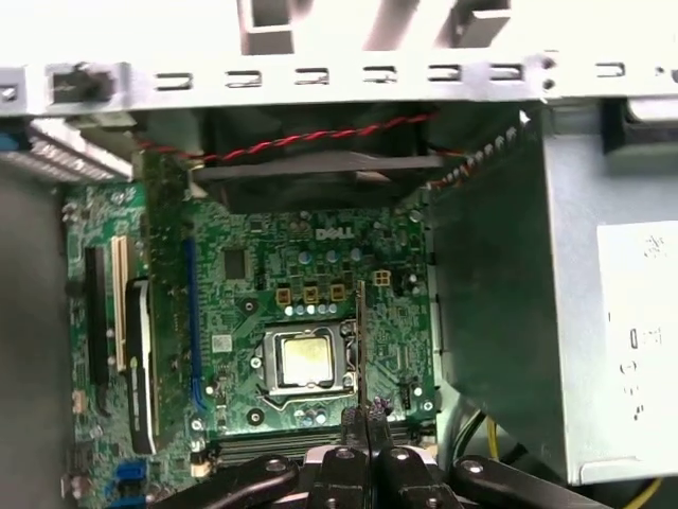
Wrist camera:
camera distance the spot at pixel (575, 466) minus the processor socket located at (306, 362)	-12.9 centimeters
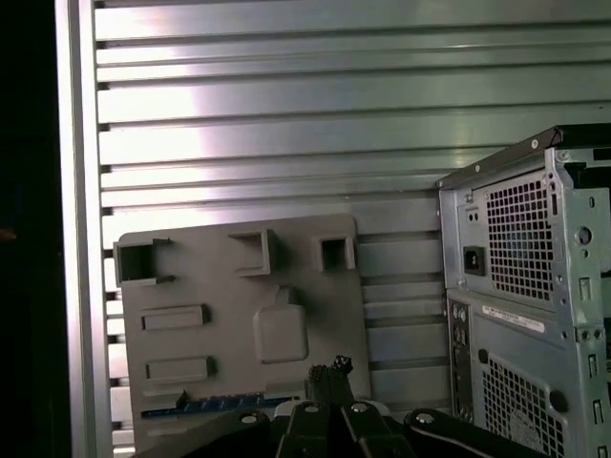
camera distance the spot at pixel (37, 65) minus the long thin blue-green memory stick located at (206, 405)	81.7 centimeters
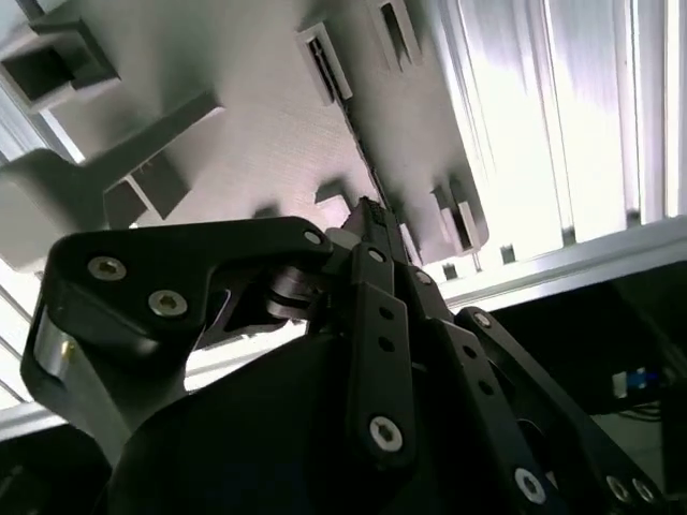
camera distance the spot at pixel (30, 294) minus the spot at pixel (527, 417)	21.5 centimeters
